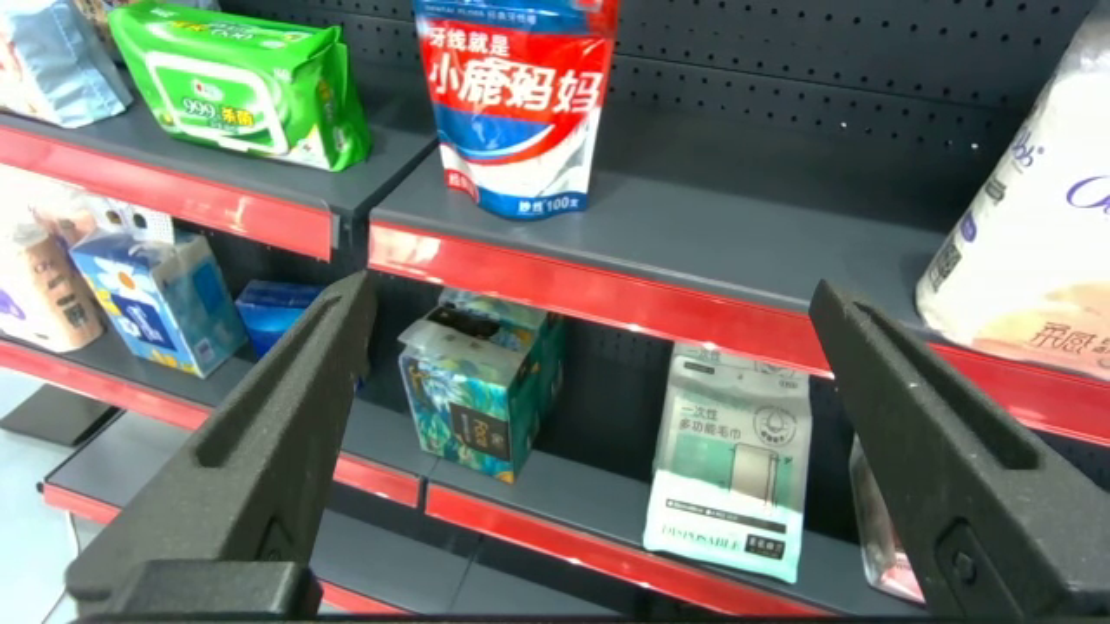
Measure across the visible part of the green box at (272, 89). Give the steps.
True size ≈ 18.3 cm
Opposite edges: (130, 69), (360, 102)
Apparent size = sqrt((360 - 130)^2 + (102 - 69)^2) = 232 px
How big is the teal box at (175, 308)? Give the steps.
True size ≈ 18.8 cm
Opposite edges: (130, 234), (212, 368)
Apparent size = sqrt((212 - 130)^2 + (368 - 234)^2) = 157 px
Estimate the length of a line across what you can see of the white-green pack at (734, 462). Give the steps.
True size ≈ 16.6 cm
Opposite edges: (658, 451), (806, 474)
Apparent size = sqrt((806 - 658)^2 + (474 - 451)^2) = 150 px
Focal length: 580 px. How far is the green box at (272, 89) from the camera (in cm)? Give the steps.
Distance from the camera = focal length * true size / apparent size = 580 * 18.3 / 232 = 45.8 cm
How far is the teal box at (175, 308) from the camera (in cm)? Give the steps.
Distance from the camera = focal length * true size / apparent size = 580 * 18.8 / 157 = 69.5 cm
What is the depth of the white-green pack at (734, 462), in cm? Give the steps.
Distance from the camera = focal length * true size / apparent size = 580 * 16.6 / 150 = 64.2 cm
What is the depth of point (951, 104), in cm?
51.6
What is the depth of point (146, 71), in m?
0.457
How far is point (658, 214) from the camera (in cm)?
45.7
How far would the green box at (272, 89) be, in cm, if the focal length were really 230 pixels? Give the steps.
Distance from the camera = focal length * true size / apparent size = 230 * 18.3 / 232 = 18.1 cm
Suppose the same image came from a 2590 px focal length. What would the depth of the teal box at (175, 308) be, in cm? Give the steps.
Distance from the camera = focal length * true size / apparent size = 2590 * 18.8 / 157 = 310.1 cm
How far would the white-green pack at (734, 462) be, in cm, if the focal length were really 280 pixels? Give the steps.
Distance from the camera = focal length * true size / apparent size = 280 * 16.6 / 150 = 31.0 cm
